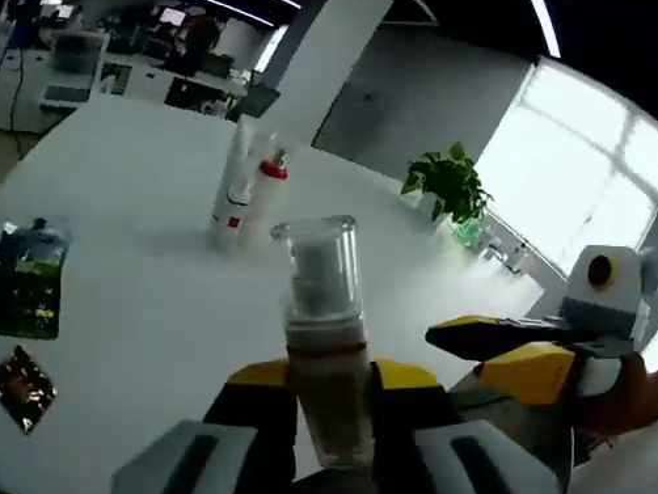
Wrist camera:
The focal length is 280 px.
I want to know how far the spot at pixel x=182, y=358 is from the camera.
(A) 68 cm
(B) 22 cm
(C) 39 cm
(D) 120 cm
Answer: B
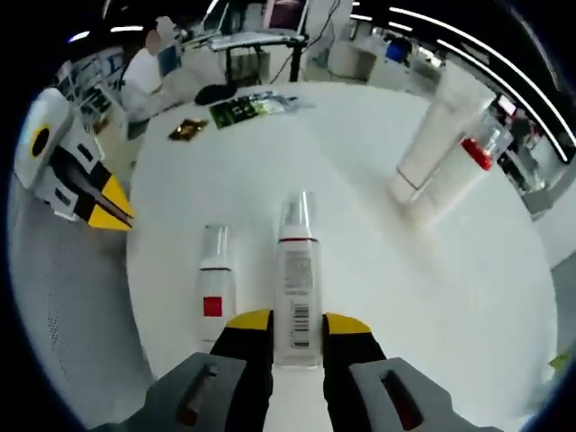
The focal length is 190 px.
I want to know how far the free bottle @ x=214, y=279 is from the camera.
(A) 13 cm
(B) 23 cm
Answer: A
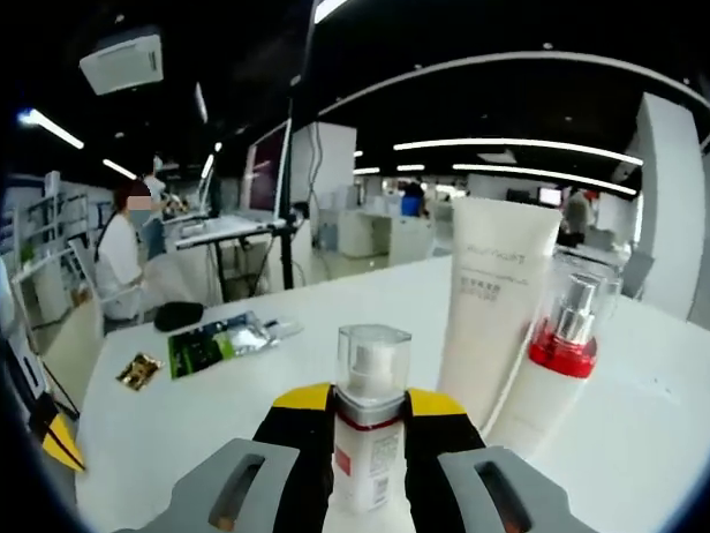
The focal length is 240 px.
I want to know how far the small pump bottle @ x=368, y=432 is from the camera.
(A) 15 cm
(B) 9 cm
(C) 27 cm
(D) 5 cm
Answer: B
